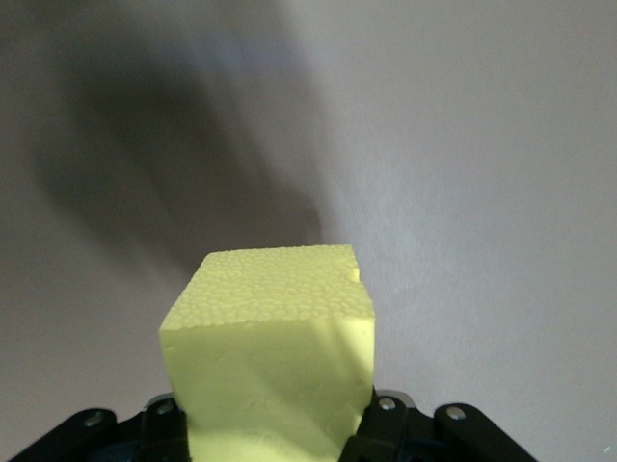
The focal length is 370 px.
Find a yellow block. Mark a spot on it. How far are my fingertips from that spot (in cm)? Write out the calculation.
Where the fingertips would meet: at (286, 368), depth ≈ 16.4 cm
Yellow block: at (268, 331), depth ≈ 10.2 cm
Forward = object depth - fingertip depth = 10.2 - 16.4 = -6.2 cm
Right of the fingertips ≈ -0.1 cm
Down from the fingertips ≈ -3.3 cm
Distance = √(forward² + right² + down²) = √((-6.2)² + (-0.1)² + (-3.3)²) = 7.0 cm
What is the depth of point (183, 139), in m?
0.197
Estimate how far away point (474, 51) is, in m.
0.193
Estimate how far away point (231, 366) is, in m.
0.105
